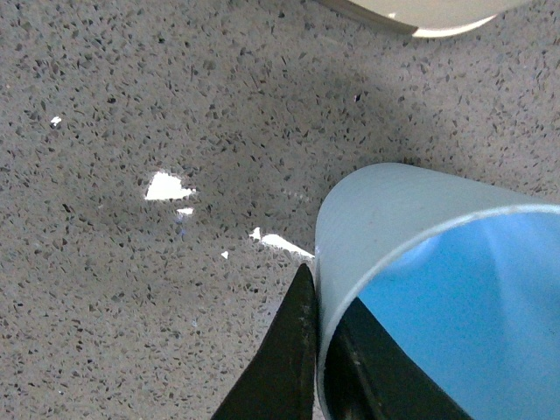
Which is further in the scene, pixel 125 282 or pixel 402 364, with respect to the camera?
pixel 125 282

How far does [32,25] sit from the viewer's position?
119mm

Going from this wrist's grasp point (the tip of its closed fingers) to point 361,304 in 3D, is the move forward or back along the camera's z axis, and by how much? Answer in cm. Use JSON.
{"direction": "back", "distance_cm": 2.1}

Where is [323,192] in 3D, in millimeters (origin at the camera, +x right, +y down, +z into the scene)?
(19, -10, 151)

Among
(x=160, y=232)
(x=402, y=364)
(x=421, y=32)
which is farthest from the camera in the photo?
(x=160, y=232)

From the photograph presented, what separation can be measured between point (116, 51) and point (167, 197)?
0.06 m

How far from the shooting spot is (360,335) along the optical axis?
0.07m

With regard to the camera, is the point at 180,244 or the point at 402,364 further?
the point at 180,244

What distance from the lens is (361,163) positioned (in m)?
0.15

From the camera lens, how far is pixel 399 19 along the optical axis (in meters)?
0.12

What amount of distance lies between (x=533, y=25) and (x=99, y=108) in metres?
0.18

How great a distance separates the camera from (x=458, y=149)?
0.512ft

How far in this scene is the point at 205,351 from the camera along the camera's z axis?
16.1cm

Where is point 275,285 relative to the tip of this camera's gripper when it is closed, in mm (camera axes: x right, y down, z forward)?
(-12, 13, 56)

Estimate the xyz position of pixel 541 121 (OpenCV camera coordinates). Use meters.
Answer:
(0.121, -0.043, 0.160)

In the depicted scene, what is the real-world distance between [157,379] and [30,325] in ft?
0.19

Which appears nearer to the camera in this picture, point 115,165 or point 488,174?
point 115,165

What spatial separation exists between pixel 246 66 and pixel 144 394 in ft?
0.50

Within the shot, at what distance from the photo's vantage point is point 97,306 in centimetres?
14.7

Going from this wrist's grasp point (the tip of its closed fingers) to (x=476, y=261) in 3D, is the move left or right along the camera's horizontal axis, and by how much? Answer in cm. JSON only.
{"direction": "right", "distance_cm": 6.7}

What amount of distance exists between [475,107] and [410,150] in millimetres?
35

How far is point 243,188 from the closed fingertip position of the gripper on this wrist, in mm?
58

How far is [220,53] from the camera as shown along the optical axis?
5.13 inches

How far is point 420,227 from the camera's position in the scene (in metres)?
0.07

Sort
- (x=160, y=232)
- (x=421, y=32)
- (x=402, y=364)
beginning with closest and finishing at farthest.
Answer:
(x=402, y=364), (x=421, y=32), (x=160, y=232)

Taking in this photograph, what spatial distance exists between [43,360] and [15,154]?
0.288ft

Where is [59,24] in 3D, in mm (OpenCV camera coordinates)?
(-76, -66, 120)
